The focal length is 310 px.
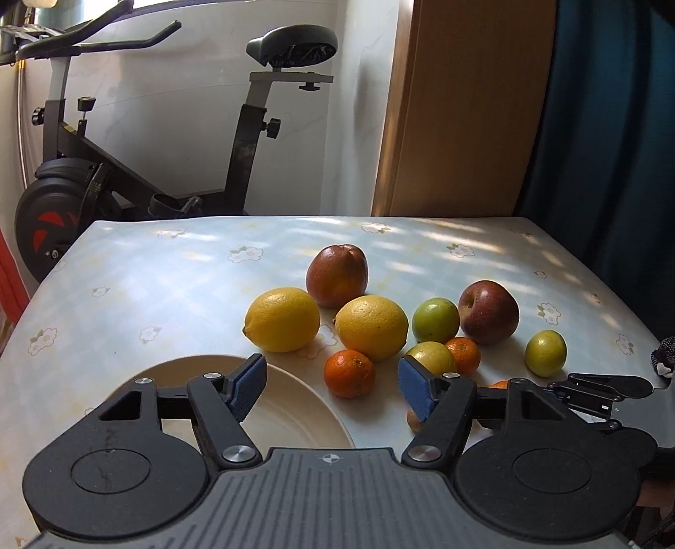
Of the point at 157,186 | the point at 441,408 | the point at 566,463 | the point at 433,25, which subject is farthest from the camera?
the point at 157,186

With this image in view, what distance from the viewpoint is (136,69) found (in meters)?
0.703

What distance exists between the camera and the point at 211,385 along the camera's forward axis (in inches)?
3.61

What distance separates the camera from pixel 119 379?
22.4 cm

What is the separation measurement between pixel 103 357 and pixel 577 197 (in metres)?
0.829

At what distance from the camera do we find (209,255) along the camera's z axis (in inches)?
15.22

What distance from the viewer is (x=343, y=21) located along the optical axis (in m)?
0.702

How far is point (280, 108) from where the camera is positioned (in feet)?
3.056

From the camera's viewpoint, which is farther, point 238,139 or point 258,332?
point 238,139

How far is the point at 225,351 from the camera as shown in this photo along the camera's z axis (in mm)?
269

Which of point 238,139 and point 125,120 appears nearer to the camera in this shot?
point 238,139

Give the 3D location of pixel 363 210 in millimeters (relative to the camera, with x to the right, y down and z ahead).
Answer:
(64, -167, 711)

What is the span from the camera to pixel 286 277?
0.362 metres

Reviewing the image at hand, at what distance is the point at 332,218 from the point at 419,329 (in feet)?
0.888

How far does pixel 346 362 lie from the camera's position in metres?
0.234

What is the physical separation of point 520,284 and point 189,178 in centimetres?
106.0

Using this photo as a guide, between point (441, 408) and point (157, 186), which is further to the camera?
point (157, 186)

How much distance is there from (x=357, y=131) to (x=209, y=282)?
1.794 feet

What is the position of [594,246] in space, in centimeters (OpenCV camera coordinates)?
(54.4, -7.7, 49.2)

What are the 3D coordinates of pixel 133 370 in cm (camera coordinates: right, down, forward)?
(-18.1, 7.8, 23.4)

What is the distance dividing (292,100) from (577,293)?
976 millimetres

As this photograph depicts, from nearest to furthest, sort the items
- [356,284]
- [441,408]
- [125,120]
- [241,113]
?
[441,408]
[356,284]
[241,113]
[125,120]

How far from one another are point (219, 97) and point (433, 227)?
0.830 m
